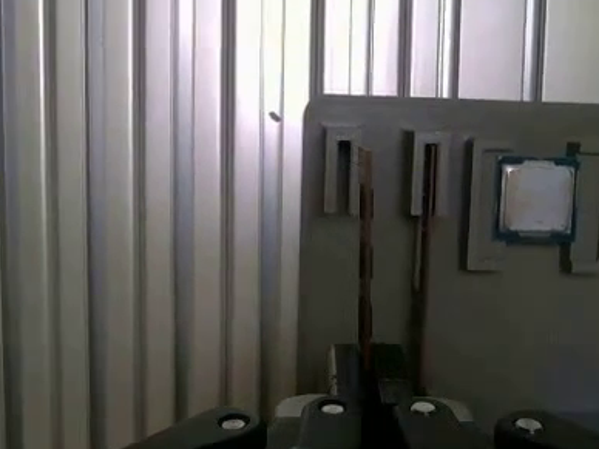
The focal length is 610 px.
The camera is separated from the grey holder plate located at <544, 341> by 28.3 cm.
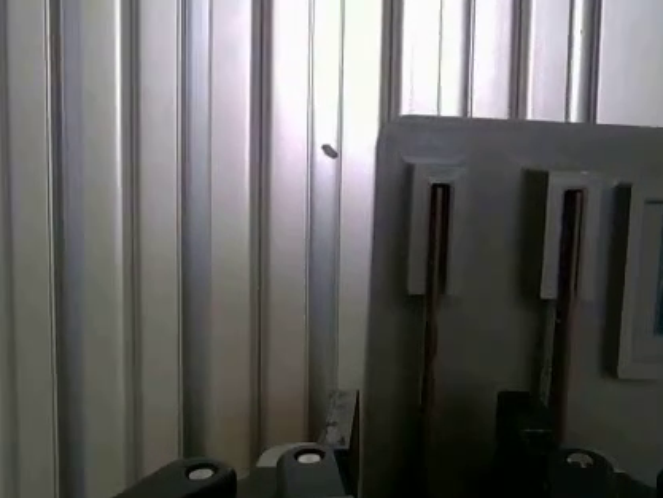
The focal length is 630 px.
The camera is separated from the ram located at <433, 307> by 18.4 cm.
